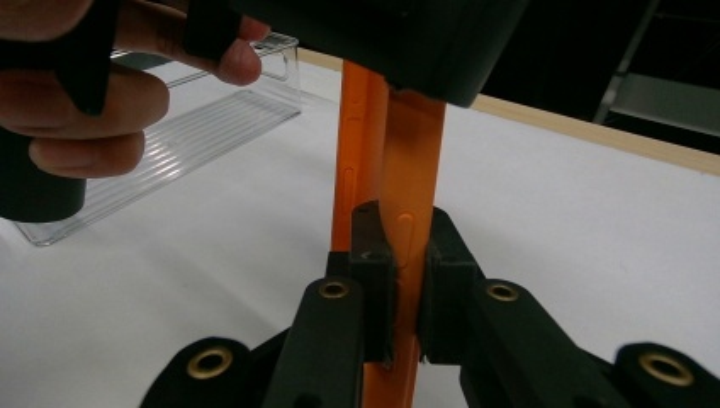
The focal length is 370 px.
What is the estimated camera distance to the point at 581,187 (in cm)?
29.5

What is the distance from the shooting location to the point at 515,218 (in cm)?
26.6

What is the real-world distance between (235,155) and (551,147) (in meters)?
0.290

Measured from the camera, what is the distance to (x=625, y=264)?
0.232m

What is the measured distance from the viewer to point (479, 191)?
29.0cm

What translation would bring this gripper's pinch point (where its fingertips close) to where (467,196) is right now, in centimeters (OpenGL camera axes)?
(7.4, 1.2, -17.3)

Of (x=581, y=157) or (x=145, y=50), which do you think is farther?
(x=581, y=157)

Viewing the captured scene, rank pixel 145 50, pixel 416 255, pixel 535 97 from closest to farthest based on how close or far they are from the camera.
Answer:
pixel 416 255
pixel 145 50
pixel 535 97

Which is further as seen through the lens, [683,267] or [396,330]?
[683,267]

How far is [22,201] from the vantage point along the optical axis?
0.120 metres

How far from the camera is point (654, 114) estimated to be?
1.322 m

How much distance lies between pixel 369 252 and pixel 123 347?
17.8cm

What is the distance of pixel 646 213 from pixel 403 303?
0.277m

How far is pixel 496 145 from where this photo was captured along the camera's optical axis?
345 millimetres

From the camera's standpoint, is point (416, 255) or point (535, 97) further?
point (535, 97)

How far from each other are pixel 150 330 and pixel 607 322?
247mm

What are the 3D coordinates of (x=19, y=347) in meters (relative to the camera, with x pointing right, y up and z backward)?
(-0.174, -0.073, -0.188)

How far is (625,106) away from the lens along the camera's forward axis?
1.345 m

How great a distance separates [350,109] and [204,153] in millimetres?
247

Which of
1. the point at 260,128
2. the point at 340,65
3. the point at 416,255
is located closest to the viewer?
the point at 416,255

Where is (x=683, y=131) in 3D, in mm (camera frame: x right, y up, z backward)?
(1196, 267, -1355)

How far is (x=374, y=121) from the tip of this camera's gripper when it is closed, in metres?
0.033

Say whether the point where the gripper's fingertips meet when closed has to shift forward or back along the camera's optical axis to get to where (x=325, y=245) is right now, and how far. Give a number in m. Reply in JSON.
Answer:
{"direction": "forward", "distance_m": 0.131}

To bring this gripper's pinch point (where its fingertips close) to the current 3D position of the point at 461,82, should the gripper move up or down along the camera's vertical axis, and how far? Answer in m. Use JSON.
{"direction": "up", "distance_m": 0.025}

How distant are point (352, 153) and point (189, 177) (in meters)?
0.225

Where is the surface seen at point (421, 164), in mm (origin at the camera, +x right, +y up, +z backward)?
(12, 8, -72)

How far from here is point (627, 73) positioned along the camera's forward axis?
1.286m
